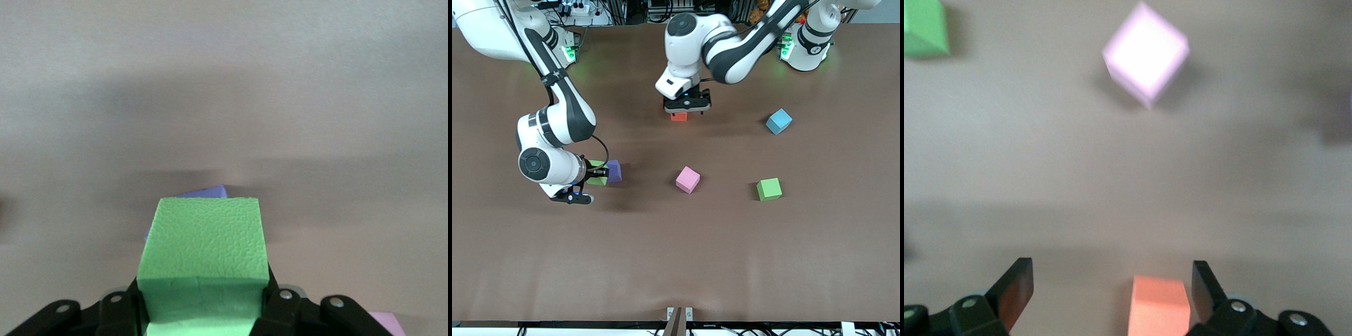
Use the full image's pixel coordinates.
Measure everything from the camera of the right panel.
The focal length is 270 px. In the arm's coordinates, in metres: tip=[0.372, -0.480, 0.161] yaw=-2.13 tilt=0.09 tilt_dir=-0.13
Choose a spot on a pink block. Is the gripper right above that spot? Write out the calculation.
Pink block: pixel (1146, 52)
Going straight down, the gripper lands at: (1127, 221)
Offset right in the picture ≈ 0.026 m
Offset up in the picture ≈ 0.175 m
Picture right, in the arm's axes = (cos(yaw), sin(yaw)) = (cos(-2.13), sin(-2.13)) = (-0.531, -0.848)
Picture up, in the arm's axes = (-sin(yaw), cos(yaw)) = (0.848, -0.531)
Move = offset right × picture right + offset up × picture up = 0.026 × (-0.531, -0.848) + 0.175 × (0.848, -0.531) = (0.135, -0.115) m
Target = tip + move = (0.372, -0.480) + (0.135, -0.115) = (0.507, -0.595) m
Length of the move = √(0.135² + (-0.115)²) = 0.177 m
Lined up (within 0.02 m)? 0.177 ≥ 0.02, so no
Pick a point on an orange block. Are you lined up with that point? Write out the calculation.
Orange block: pixel (1159, 304)
Going straight down, the gripper lands at: (1127, 221)
Offset right in the picture ≈ 0.034 m
Offset up in the picture ≈ -0.072 m
Picture right, in the arm's axes = (cos(yaw), sin(yaw)) = (cos(-2.13), sin(-2.13)) = (-0.531, -0.848)
Picture up, in the arm's axes = (-sin(yaw), cos(yaw)) = (0.848, -0.531)
Move = offset right × picture right + offset up × picture up = 0.034 × (-0.531, -0.848) + (-0.072) × (0.848, -0.531) = (-0.079, 0.009) m
Target = tip + move = (0.372, -0.480) + (-0.079, 0.009) = (0.293, -0.471) m
Length of the move = √((-0.079)² + 0.009²) = 0.080 m
Lined up (within 0.02 m)? 0.080 ≥ 0.02, so no
